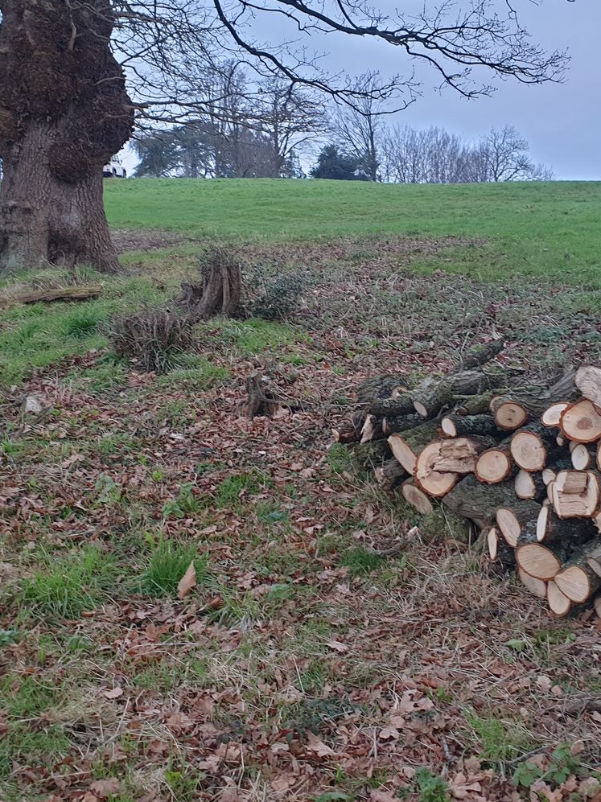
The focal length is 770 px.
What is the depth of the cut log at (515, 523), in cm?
463.3
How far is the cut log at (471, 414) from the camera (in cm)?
528.5
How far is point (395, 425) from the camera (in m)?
5.63
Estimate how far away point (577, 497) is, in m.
4.34
